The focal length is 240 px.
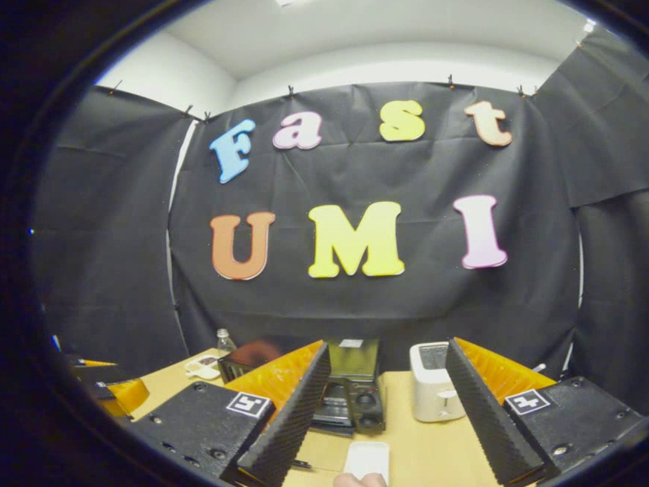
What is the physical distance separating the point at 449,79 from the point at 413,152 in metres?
0.594

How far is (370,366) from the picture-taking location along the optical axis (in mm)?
439

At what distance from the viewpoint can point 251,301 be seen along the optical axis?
0.872 meters

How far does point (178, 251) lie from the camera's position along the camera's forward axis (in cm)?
88.4

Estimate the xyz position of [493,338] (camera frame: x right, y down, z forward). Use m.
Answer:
(0.620, 0.415, 0.669)

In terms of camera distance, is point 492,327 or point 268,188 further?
point 268,188

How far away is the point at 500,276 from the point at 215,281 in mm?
1097

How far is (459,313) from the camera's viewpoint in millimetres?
728

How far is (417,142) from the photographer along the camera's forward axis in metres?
0.838

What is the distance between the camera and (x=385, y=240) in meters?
0.838

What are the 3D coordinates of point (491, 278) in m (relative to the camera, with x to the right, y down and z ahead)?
(0.598, 0.146, 0.704)

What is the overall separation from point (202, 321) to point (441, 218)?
1.047 m

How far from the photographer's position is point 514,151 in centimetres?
68.9

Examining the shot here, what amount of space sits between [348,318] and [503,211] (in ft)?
2.459

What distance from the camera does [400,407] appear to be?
0.471 metres

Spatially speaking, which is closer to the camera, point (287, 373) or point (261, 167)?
point (287, 373)

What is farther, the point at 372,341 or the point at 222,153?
the point at 222,153
